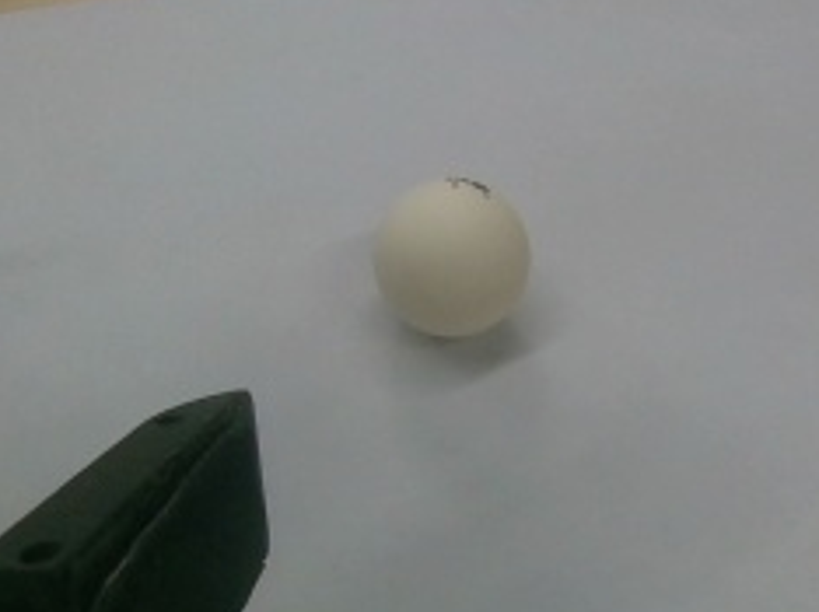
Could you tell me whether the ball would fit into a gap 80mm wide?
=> Yes
